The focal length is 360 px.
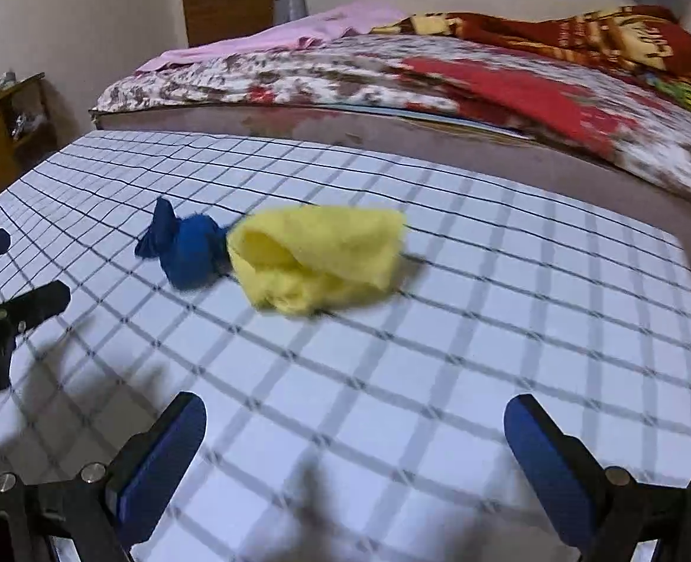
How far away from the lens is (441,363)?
20.4 cm

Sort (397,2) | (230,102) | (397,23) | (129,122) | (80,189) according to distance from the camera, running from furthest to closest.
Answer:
(397,2) > (397,23) > (129,122) > (230,102) > (80,189)

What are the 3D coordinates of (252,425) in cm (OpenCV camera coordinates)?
(-5.1, 7.8, 18.2)

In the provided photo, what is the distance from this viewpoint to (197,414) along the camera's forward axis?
0.330 ft

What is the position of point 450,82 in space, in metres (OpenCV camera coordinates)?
(0.130, -0.250, 0.395)

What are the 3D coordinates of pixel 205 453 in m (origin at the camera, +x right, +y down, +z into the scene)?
(-0.075, 0.092, 0.169)

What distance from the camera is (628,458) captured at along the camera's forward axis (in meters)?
0.14

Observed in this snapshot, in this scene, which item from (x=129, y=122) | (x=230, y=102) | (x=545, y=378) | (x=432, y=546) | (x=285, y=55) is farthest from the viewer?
(x=129, y=122)

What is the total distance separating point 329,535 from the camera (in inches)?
5.38

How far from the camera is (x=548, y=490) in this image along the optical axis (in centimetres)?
7.1

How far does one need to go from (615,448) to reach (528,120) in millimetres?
380

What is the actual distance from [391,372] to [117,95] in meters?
0.91

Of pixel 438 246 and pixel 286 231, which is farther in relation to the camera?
pixel 438 246

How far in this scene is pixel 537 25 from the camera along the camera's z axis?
99.3 cm

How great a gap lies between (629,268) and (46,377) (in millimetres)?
496

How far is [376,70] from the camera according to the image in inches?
17.49

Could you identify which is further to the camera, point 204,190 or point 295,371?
point 204,190

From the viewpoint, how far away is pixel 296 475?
0.16 m

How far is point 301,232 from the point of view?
0.656ft

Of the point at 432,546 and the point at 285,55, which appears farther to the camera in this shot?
the point at 285,55

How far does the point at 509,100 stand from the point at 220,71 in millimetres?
492

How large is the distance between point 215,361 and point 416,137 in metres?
0.38

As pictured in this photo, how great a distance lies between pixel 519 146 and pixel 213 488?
455 mm
